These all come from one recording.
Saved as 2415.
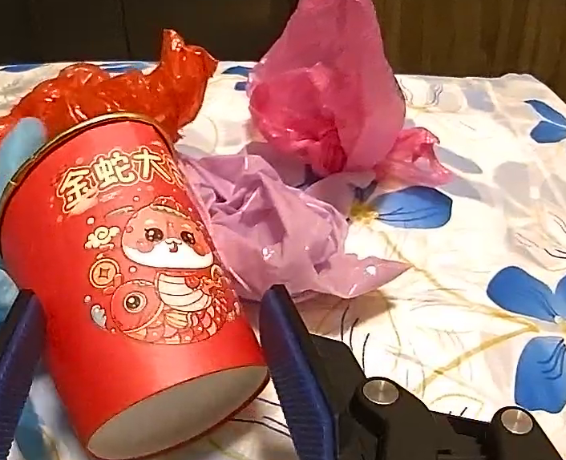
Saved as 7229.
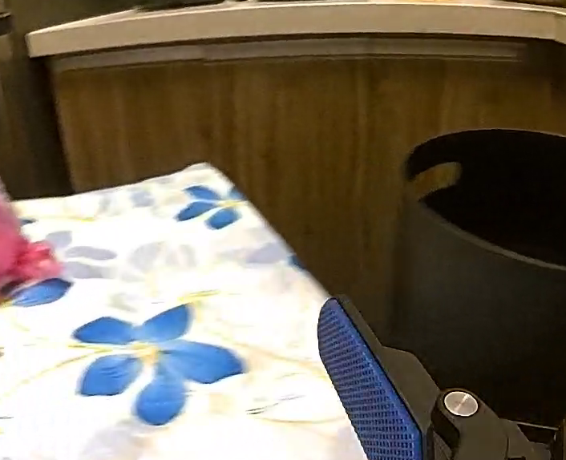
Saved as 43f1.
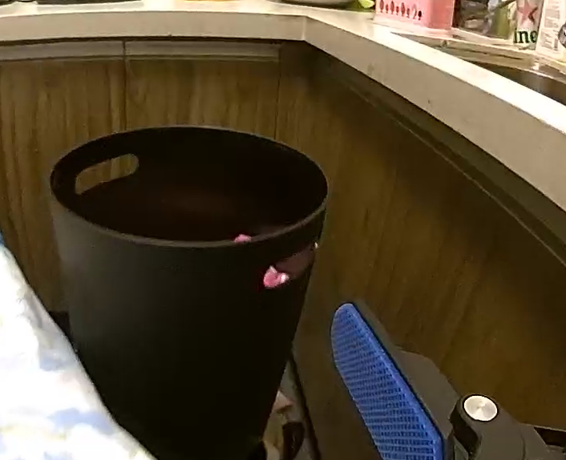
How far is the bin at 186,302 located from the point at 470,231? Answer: around 29.1 centimeters
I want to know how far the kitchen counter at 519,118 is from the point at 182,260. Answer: around 26.5 centimeters
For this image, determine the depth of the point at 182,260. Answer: around 28.7 centimeters
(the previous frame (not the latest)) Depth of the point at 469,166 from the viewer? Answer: around 40.1 centimeters
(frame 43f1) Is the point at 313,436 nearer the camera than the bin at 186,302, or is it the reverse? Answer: the bin at 186,302
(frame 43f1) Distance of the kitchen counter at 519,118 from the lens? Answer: around 33.4 centimeters
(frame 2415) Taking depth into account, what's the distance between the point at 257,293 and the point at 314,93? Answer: around 9.9 centimeters
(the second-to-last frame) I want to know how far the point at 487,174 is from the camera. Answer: around 40.4 centimeters
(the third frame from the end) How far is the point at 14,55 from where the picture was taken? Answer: around 113.0 centimeters
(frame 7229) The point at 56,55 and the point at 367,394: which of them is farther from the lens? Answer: the point at 56,55
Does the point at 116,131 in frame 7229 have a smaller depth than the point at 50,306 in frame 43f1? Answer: yes
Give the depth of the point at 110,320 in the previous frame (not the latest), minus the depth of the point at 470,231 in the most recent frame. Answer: -16.3 centimeters
